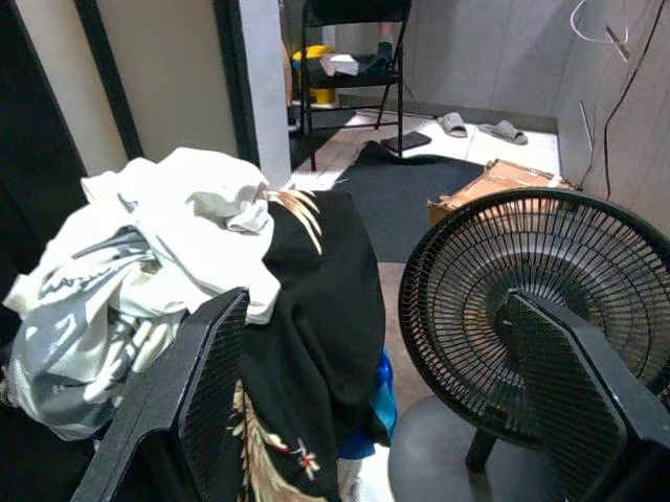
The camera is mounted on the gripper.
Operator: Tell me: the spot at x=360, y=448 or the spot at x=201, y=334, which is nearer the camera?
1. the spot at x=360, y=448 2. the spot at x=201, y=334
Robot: 2
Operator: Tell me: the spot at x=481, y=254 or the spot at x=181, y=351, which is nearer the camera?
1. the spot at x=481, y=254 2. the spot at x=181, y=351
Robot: 2
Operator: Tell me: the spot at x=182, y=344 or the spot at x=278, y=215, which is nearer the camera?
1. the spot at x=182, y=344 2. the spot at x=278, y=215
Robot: 1
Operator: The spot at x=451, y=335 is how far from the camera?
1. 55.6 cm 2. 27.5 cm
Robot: 1
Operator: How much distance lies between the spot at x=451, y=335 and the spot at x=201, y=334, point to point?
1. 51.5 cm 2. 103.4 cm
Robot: 1
